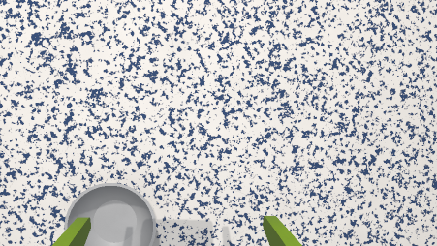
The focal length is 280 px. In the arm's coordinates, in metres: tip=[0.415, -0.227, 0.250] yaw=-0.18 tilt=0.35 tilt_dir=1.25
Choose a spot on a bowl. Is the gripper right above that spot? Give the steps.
Bowl: pixel (113, 225)
Where the gripper would land: (169, 184)
Offset right in the image ~ -0.063 m
Offset up in the image ~ -0.046 m
Image right, in the arm's axes = (cos(yaw), sin(yaw)) = (cos(-0.18), sin(-0.18)) = (0.984, -0.179)
Image up, in the arm's axes = (-sin(yaw), cos(yaw)) = (0.179, 0.984)
Move = offset right * image right + offset up * image up = -0.063 * (0.984, -0.179) + (-0.046) * (0.179, 0.984) = (-0.070, -0.034) m
New position = tip + move = (0.415, -0.227) + (-0.070, -0.034) = (0.345, -0.261) m
Length of the move = sqrt((-0.070)**2 + (-0.034)**2) = 0.078 m
Lined up (within 0.02 m)? 0.078 >= 0.02, so no
